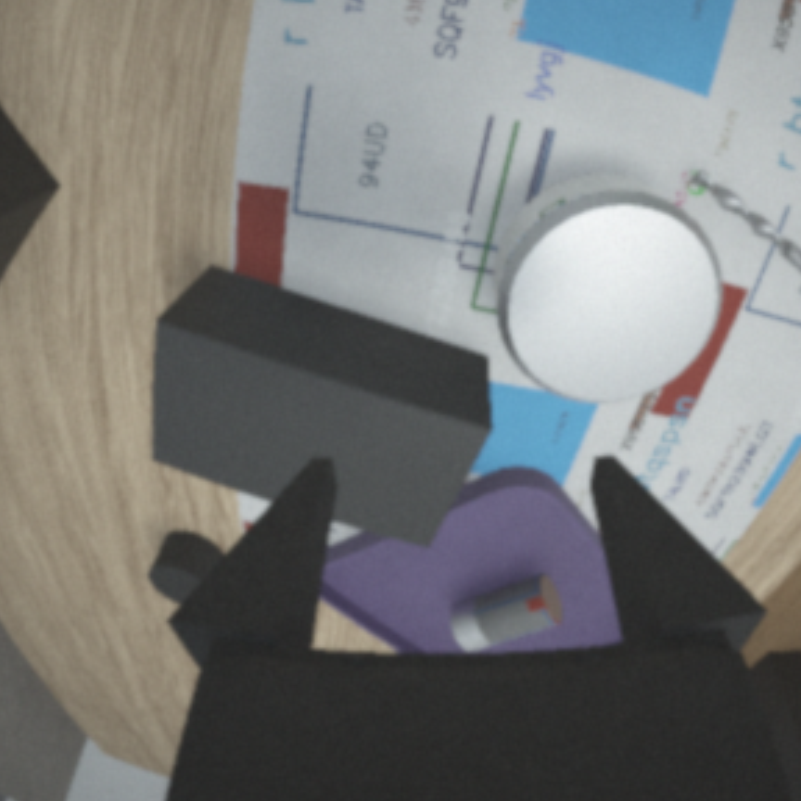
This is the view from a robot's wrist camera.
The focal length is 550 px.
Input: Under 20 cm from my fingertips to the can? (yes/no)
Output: yes
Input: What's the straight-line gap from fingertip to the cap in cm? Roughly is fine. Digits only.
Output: 25
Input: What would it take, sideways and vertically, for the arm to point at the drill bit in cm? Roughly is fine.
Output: right: 13; up: 3
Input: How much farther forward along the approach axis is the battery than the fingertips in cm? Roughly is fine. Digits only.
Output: 8
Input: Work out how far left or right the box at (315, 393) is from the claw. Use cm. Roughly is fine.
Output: left: 5
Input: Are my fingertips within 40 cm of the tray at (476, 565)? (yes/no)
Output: yes
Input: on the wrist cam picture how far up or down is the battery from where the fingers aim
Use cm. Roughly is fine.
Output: down: 19
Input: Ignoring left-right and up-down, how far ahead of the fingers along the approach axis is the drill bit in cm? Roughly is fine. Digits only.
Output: 10
